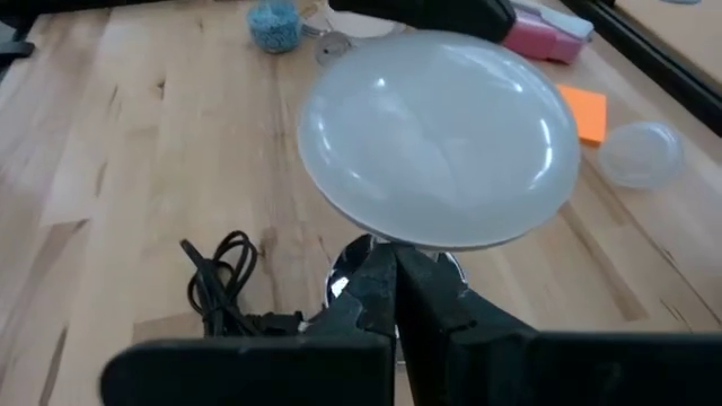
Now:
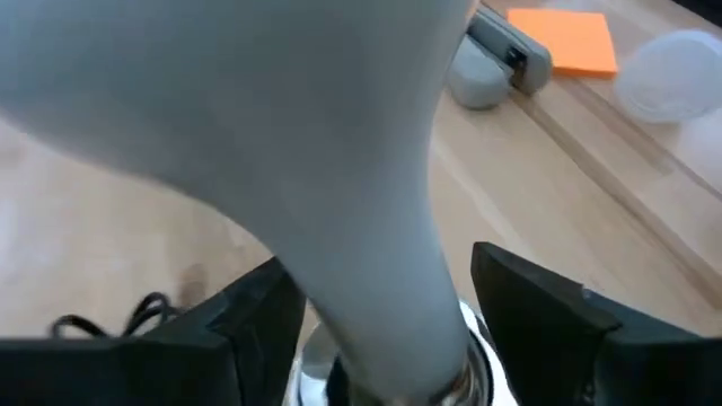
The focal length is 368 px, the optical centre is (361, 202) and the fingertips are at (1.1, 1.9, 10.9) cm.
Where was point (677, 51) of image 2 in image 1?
[641, 137]
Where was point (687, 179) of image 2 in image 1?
[636, 231]
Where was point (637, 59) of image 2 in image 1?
[615, 137]
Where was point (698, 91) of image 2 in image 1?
[652, 169]
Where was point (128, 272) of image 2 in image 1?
[226, 224]
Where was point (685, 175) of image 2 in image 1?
[635, 228]
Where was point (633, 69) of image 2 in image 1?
[612, 144]
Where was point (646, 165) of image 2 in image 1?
[608, 215]
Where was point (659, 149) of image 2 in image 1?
[621, 206]
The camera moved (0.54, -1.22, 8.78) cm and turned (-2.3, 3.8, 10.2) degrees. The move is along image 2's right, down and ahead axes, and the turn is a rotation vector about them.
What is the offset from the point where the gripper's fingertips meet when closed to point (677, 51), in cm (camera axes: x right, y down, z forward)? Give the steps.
Match in image 1: (641, 137)
Lens distortion: small
Without the rotation = (641, 137) rotated by (2.3, -3.8, -10.2) degrees = (591, 80)
Parallax in x = 591 - 677 = -86 px
Pixels from centre = 591 - 361 = 230 px
Depth = (focal length * move right - pixels from centre * move ahead) / parallax = (368 * 0.54 - 230 * 8.78) / (-86) = (198.72 - 2019.4) / (-86) = -1820.68 / (-86) = 21.2 cm
Right of the camera: about 18.5 cm
Down from the camera: about -8.8 cm
From the fingertips = (right, down, depth) - fingertips = (18.5, -8.8, 21.2) - (1.1, 1.9, 10.9) = (17.4, -10.7, 10.3) cm
Between the fingers? no
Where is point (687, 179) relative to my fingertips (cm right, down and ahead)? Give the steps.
Match in image 1: (636, 231)
Lens distortion: small
Without the rotation = (636, 231) rotated by (2.3, -3.8, -10.2) degrees = (599, 170)
Parallax in x = 599 - 687 = -88 px
Pixels from centre = 599 - 361 = 238 px
Depth = (focal length * move right - pixels from centre * move ahead) / parallax = (368 * 0.54 - 238 * 8.78) / (-88) = (198.72 - 2089.64) / (-88) = -1890.92 / (-88) = 21.5 cm
Right of the camera: about 19.3 cm
Down from the camera: about -1.3 cm
From the fingertips = (right, down, depth) - fingertips = (19.3, -1.3, 21.5) - (1.1, 1.9, 10.9) = (18.2, -3.2, 10.6) cm
Between the fingers? no
